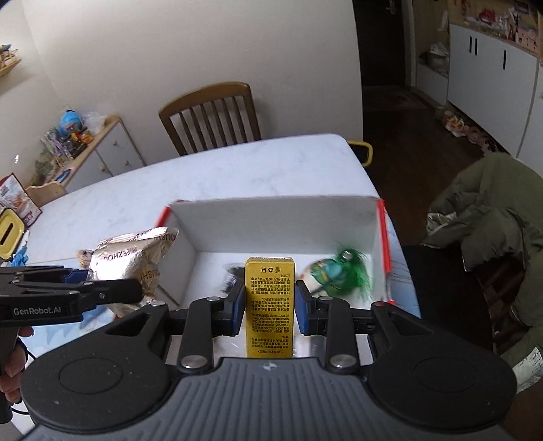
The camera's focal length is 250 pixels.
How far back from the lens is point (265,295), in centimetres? 13.4 centimetres
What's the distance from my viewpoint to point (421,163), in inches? 59.5 inches
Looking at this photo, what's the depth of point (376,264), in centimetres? 28.1 centimetres
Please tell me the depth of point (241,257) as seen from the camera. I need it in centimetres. 38.1 centimetres
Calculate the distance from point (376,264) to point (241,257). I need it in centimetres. 19.6 centimetres
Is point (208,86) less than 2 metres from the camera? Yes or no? yes
